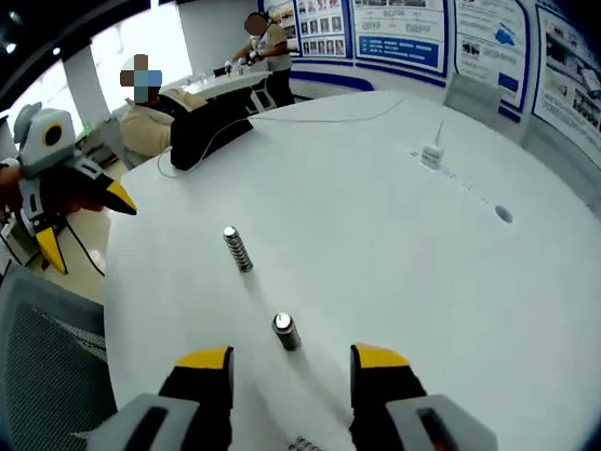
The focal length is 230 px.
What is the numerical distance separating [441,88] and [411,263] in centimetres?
219.9

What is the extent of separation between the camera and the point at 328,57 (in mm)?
2506

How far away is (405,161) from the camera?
384 millimetres

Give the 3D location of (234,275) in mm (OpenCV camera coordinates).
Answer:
(-74, 55, 242)

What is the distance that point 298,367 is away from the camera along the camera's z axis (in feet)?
0.548

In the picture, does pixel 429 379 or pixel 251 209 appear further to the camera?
pixel 251 209

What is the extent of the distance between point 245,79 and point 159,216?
1.871 m

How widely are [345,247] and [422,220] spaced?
119 millimetres

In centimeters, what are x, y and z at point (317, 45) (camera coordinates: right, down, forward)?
(26.2, -258.3, 250.8)

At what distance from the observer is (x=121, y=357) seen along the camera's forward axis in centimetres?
16.6

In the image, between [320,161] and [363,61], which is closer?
[320,161]

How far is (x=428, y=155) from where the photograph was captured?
0.355 metres

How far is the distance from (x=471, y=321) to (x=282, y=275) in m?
0.213

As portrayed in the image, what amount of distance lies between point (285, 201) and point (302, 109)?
0.465 meters

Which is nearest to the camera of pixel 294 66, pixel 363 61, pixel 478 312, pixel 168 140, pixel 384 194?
pixel 478 312

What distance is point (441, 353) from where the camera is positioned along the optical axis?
156mm

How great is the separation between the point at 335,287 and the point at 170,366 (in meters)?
0.189

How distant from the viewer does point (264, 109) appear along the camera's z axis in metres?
2.131

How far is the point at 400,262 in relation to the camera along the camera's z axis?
0.767 feet

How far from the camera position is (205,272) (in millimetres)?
248

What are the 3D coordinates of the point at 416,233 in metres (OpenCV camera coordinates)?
(0.147, 0.008, 0.261)

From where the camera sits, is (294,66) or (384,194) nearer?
(384,194)

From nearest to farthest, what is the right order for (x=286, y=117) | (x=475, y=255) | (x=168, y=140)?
1. (x=475, y=255)
2. (x=286, y=117)
3. (x=168, y=140)
